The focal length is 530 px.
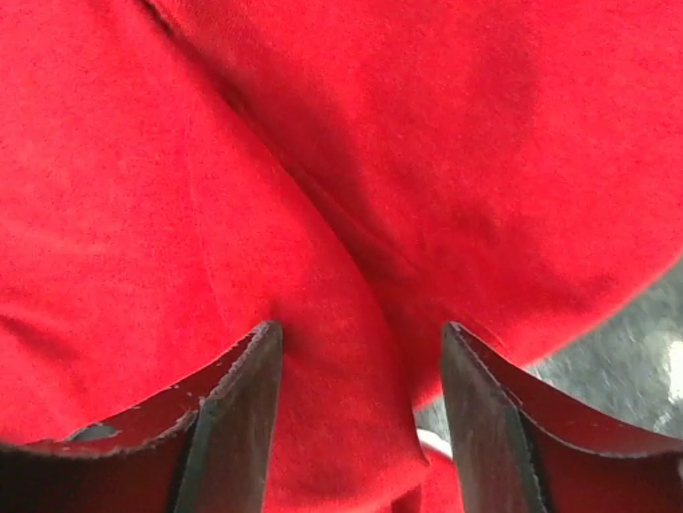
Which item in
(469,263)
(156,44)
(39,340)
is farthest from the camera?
(39,340)

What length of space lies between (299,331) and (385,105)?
0.229ft

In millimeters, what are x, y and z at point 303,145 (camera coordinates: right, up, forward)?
(-11, 33, 157)

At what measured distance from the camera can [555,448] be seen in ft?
0.204

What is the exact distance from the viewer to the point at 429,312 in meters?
0.167

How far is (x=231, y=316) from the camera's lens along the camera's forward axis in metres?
0.160

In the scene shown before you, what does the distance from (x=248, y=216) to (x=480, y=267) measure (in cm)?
7.4

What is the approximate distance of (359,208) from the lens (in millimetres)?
163

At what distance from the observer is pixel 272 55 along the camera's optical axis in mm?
147

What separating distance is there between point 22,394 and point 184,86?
14.5 centimetres

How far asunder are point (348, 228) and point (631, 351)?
11.2cm

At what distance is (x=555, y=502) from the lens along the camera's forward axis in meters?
0.060

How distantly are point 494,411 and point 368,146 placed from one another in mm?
92

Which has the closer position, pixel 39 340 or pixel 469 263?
pixel 469 263

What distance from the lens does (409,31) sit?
141 millimetres

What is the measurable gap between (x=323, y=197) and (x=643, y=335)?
0.400 ft

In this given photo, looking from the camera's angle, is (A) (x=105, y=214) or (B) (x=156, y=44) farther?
(A) (x=105, y=214)

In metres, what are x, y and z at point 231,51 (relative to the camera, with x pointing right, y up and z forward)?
(-0.030, 0.057, 0.147)

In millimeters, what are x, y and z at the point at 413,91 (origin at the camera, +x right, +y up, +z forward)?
(20, 46, 148)

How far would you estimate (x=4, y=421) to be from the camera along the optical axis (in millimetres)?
218

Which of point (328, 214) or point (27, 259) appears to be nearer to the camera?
point (328, 214)

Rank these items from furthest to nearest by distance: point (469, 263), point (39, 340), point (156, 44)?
point (39, 340) > point (469, 263) > point (156, 44)

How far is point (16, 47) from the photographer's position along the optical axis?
153mm
